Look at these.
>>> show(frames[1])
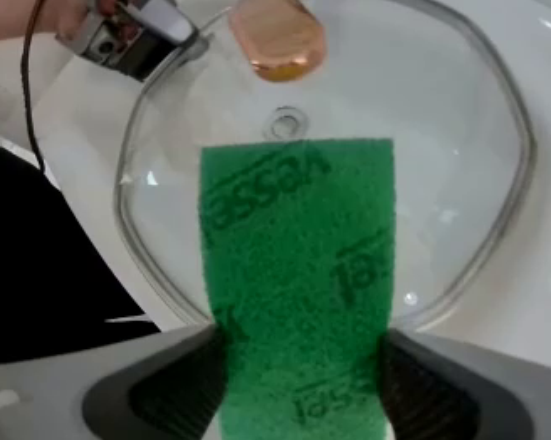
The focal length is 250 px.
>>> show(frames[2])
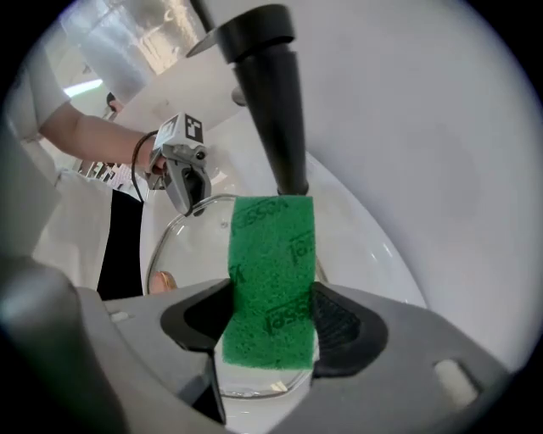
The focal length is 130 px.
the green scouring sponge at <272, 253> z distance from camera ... 10.0 cm
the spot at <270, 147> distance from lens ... 11.2 cm
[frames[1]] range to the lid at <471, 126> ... 13.2 cm
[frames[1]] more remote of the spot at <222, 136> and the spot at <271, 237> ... the spot at <222, 136>
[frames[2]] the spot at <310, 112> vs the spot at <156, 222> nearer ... the spot at <310, 112>
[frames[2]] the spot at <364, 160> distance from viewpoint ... 11.8 cm
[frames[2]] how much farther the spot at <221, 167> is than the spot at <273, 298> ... 15.5 cm
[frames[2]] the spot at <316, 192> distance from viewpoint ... 16.9 cm
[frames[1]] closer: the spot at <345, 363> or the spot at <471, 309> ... the spot at <345, 363>
